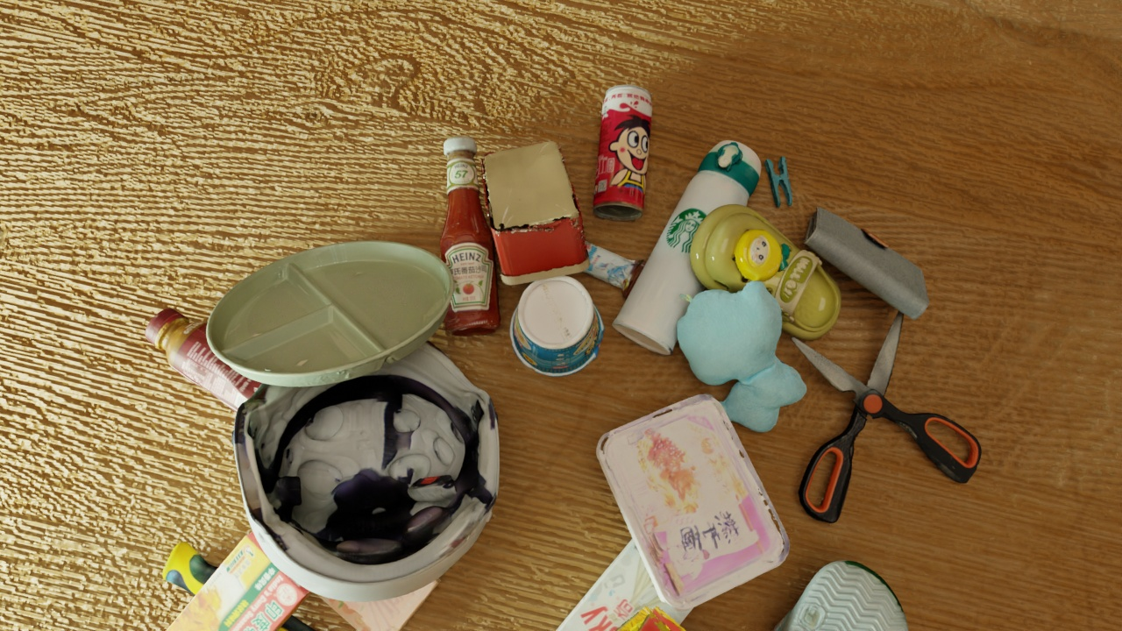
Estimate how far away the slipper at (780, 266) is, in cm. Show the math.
Edges: (694, 233), (839, 314)
True size across the line of sight ≈ 16.1 cm
Apparent size = √((839 - 694)² + (314 - 233)²) = 166 px
Focal length ≈ 800 px
Distance from the camera = focal length × true size / apparent size = 800 × 16.1 / 166 = 77.6 cm
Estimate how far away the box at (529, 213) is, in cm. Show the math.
Edges: (519, 147), (545, 278)
True size across the line of sight ≈ 13.0 cm
Apparent size = √((545 - 519)² + (278 - 147)²) = 134 px
Distance from the camera = focal length × true size / apparent size = 800 × 13.0 / 134 = 77.6 cm
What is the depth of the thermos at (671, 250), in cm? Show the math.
Edges: (745, 145), (638, 345)
True size across the line of sight ≈ 23.0 cm
Apparent size = √((745 - 638)² + (345 - 145)²) = 227 px
Distance from the camera = focal length × true size / apparent size = 800 × 23.0 / 227 = 81.1 cm
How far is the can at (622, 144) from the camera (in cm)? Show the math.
Edges: (630, 84), (616, 220)
True size across the line of sight ≈ 14.4 cm
Apparent size = √((630 - 616)² + (220 - 84)²) = 137 px
Distance from the camera = focal length × true size / apparent size = 800 × 14.4 / 137 = 84.1 cm
